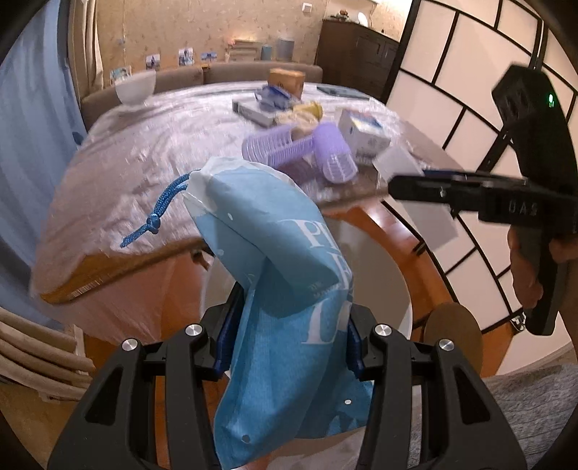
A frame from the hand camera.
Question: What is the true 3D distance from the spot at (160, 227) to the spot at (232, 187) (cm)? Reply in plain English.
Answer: The distance from the spot at (160, 227) to the spot at (232, 187) is 8.4 cm.

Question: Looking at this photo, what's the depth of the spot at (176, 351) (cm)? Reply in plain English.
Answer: In this image, the depth of the spot at (176, 351) is roughly 6.3 cm.

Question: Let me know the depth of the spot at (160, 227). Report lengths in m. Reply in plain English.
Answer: The camera sees the spot at (160, 227) at a depth of 0.136 m.

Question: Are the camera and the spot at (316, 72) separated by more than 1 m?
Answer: Yes.

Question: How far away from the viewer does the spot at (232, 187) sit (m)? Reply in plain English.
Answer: The distance from the camera to the spot at (232, 187) is 0.085 m.

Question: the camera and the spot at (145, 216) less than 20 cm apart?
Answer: Yes.

